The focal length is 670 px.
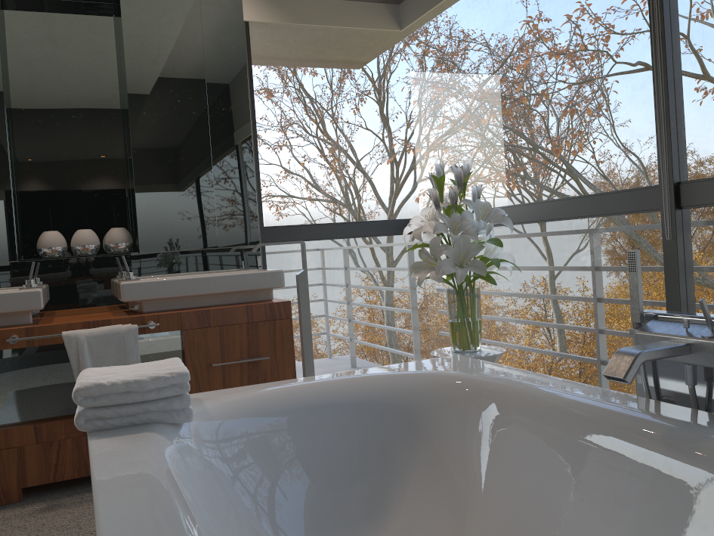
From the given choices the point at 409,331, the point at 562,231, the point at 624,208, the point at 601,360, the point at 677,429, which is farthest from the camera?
the point at 409,331

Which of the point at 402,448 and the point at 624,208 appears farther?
the point at 624,208

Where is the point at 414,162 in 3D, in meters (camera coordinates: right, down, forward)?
(2.10, -3.88, 24.55)

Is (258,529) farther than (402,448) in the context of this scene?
No

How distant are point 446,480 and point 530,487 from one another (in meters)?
0.32

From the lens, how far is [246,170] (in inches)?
140

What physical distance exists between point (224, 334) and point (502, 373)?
4.58 ft

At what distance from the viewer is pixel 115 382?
176 cm

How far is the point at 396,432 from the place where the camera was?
2154 mm

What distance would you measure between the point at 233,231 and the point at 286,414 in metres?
1.63

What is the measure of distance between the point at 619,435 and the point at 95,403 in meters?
1.30

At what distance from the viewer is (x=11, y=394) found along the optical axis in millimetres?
2742

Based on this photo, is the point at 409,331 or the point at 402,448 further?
the point at 409,331

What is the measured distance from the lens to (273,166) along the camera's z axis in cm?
613

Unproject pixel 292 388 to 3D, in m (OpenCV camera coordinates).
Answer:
(-0.21, 0.39, 2.17)

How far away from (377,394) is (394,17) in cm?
253

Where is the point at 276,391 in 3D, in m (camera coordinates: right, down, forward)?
(-0.26, 0.39, 2.15)

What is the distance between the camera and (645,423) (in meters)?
1.54

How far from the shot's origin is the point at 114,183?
11.5 feet

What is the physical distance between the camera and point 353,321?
9423 millimetres

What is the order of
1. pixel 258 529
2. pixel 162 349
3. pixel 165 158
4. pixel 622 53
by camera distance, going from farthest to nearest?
pixel 622 53, pixel 165 158, pixel 162 349, pixel 258 529

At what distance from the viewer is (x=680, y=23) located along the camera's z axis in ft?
12.7

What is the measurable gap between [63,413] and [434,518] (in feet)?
5.56
